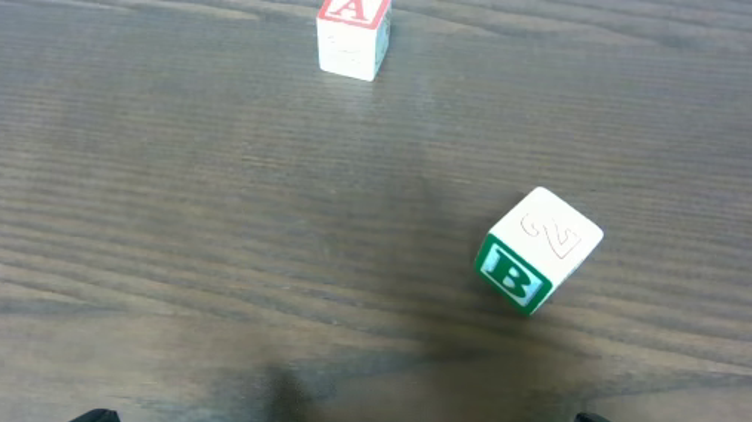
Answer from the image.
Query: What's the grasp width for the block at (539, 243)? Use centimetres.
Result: Approximately 4cm
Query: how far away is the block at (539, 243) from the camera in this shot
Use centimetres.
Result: Approximately 17cm
